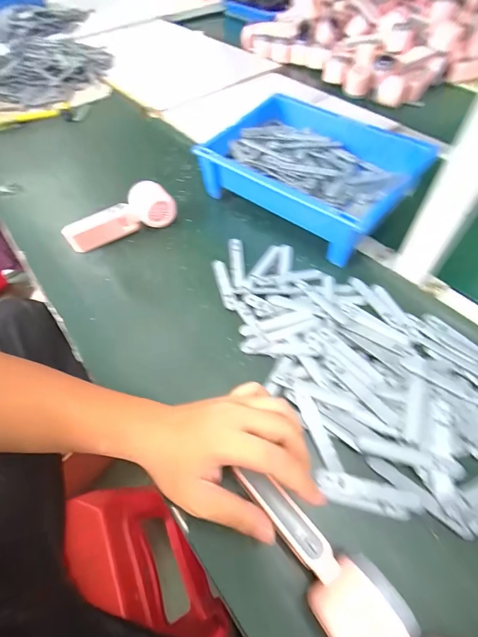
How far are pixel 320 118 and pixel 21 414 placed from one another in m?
0.566

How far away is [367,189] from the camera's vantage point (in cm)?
47.4

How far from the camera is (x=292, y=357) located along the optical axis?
376 millimetres

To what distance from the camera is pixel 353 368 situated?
35.7 cm

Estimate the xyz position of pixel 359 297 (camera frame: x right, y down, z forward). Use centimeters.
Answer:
(16.4, -2.9, 42.9)

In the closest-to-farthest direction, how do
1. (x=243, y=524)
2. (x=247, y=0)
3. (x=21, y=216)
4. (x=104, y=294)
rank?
1. (x=243, y=524)
2. (x=104, y=294)
3. (x=21, y=216)
4. (x=247, y=0)

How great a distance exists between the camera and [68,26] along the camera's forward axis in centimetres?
101.3

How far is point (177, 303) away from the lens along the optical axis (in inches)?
17.19

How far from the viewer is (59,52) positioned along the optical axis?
0.903m

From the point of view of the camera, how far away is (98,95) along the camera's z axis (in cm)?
88.4

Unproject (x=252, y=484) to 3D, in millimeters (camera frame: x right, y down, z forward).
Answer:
(11, 142, 269)

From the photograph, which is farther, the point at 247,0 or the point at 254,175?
the point at 247,0

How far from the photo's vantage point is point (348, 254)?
45.8 cm

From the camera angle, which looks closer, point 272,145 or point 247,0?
point 272,145

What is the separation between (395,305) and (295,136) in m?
0.328

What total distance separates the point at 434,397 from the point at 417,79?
2.553 ft

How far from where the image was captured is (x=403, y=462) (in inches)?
12.11

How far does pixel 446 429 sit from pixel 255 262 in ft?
1.021

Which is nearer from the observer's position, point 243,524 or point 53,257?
point 243,524

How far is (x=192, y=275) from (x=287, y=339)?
0.176 meters

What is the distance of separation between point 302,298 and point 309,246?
10.1cm

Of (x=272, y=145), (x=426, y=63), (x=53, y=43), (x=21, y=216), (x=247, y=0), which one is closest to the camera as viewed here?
(x=272, y=145)

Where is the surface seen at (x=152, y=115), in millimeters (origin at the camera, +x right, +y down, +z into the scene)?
(-213, -498, 773)
